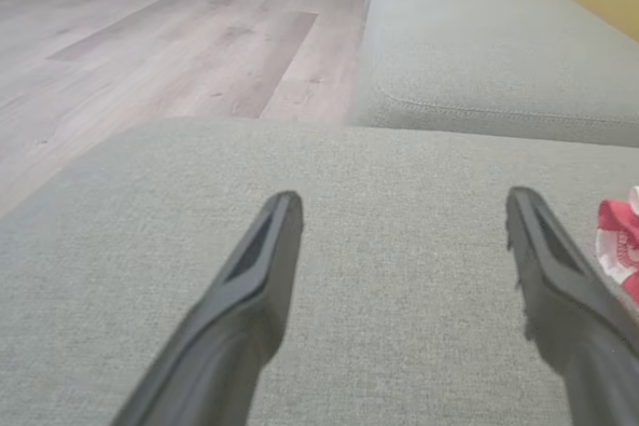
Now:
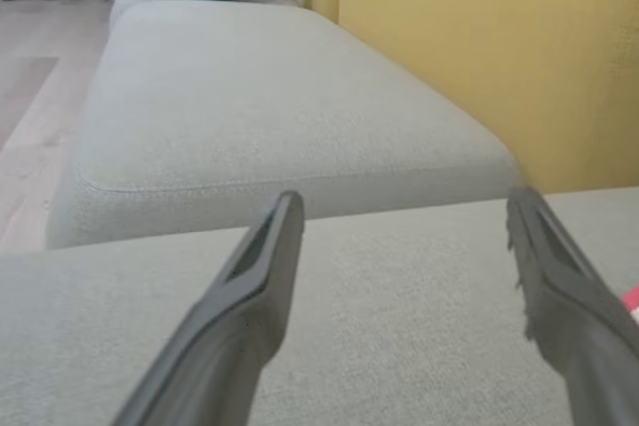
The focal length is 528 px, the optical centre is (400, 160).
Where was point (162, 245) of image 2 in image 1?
[457, 134]
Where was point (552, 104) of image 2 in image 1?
out of view
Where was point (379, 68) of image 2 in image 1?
[615, 39]
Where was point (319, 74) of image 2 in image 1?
[561, 37]
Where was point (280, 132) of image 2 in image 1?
[531, 77]
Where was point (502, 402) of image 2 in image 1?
out of view
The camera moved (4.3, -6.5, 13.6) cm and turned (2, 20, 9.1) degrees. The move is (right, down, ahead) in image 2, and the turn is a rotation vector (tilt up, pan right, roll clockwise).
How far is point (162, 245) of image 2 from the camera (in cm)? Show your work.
Match in image 1: (457, 134)
Lens distortion: small
Corrected for the turn = (457, 134) rotated by (-2, -20, -9.1) degrees = (267, 158)
Disparity in x = 267 - 162 = 105 px
Pixels from centre = 267 - 400 = -133 px
Depth = (focal length · move right - pixels from centre · move ahead) / disparity = (528 · 4.3 - (-133) · 13.6) / 105 = (2270.4 - (-1808.8)) / 105 = 4079.2 / 105 = 38.8 cm
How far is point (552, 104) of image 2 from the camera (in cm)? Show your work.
Match in image 1: out of view, so can't triangulate
Depth by eye ≈ 71.1 cm
